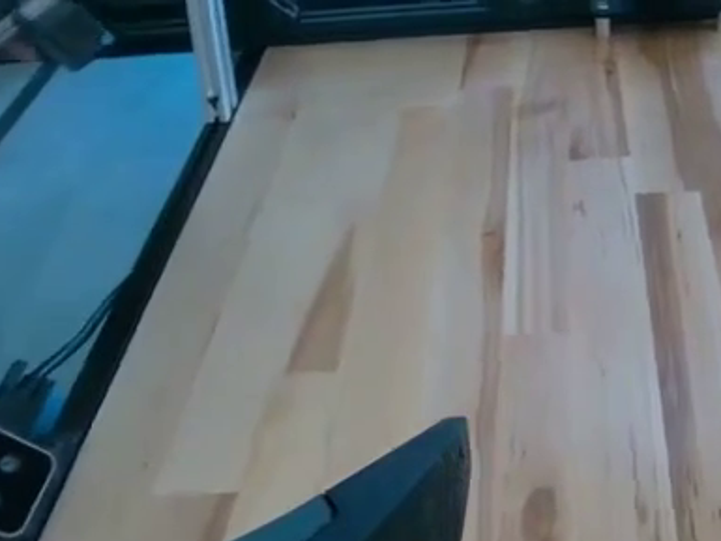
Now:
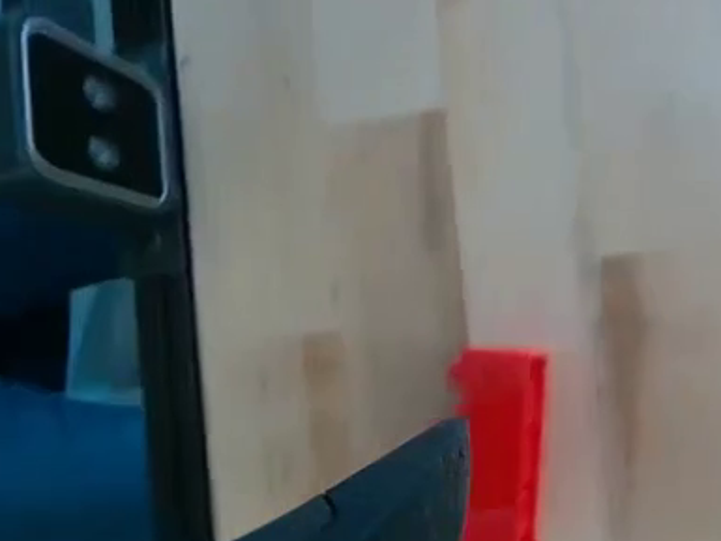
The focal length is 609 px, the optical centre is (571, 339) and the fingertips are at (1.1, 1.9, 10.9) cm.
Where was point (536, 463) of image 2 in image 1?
out of view
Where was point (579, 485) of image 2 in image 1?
out of view
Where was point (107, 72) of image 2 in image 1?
[25, 449]
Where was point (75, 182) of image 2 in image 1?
out of view
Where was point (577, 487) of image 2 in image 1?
out of view
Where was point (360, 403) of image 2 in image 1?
out of view
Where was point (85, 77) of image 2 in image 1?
[5, 454]
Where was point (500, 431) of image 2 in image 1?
out of view
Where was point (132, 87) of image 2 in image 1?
[37, 459]
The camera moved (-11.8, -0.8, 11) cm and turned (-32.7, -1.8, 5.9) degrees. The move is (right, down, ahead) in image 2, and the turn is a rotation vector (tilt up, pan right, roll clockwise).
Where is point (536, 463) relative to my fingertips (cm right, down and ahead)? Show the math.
In image 1: out of view, so can't triangulate
Estimated depth ≈ 18.4 cm
Right of the camera = (x - centre x) · depth / focal length = (536 - 571) · 18.4 / 609 = -1.1 cm
Down from the camera = (y - centre y) · depth / focal length = (463 - 339) · 18.4 / 609 = 3.7 cm
From the fingertips = (right, down, depth) - fingertips = (-1.1, 3.7, 18.4) - (1.1, 1.9, 10.9) = (-2.2, 1.8, 7.5) cm
Between the fingers? no
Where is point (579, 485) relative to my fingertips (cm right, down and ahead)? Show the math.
In image 1: out of view, so can't triangulate
Estimated depth ≈ 19.1 cm
Right of the camera = (x - centre x) · depth / focal length = (579 - 571) · 19.1 / 609 = 0.3 cm
Down from the camera = (y - centre y) · depth / focal length = (485 - 339) · 19.1 / 609 = 4.6 cm
From the fingertips = (right, down, depth) - fingertips = (0.3, 4.6, 19.1) - (1.1, 1.9, 10.9) = (-0.8, 2.7, 8.2) cm
Between the fingers? no
